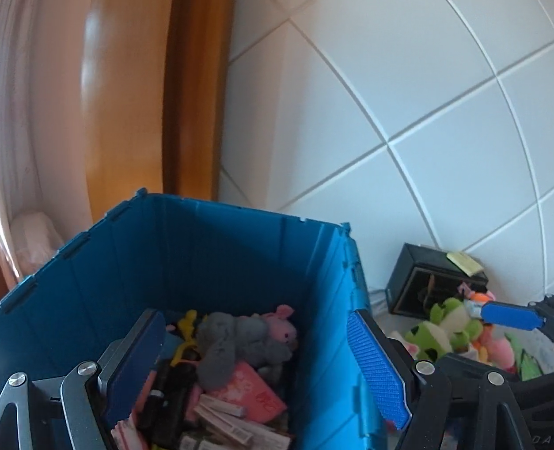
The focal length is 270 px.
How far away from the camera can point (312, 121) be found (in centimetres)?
68.2

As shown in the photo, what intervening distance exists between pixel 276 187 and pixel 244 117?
0.719 feet

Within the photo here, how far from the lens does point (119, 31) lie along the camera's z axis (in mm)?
485

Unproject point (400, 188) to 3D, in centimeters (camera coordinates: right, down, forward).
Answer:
(34.9, -10.4, 70.9)

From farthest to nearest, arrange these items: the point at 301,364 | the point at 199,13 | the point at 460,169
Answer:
the point at 460,169 → the point at 199,13 → the point at 301,364

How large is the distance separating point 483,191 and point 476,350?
0.456 m

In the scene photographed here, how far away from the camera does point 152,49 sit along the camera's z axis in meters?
0.505

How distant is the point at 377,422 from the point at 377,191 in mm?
646

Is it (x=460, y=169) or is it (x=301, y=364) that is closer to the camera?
(x=301, y=364)

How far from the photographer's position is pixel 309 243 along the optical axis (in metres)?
0.511

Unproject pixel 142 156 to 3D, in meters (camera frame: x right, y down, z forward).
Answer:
(-0.346, -0.183, 0.632)

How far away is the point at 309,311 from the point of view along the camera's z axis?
514 mm

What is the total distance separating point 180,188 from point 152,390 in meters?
0.526

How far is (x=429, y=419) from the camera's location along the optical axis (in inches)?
1.97

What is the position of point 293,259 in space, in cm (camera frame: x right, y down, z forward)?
(3.1, 6.7, 52.7)

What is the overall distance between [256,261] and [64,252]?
0.351 m

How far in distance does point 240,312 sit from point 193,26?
69.7 centimetres

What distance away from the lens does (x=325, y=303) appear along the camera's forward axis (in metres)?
0.419

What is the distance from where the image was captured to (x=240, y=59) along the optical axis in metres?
0.635

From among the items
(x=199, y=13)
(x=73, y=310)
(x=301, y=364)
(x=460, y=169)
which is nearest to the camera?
(x=73, y=310)

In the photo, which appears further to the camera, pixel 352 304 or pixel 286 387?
pixel 286 387

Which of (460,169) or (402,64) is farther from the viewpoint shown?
(460,169)

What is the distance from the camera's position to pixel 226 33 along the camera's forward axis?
0.540 m
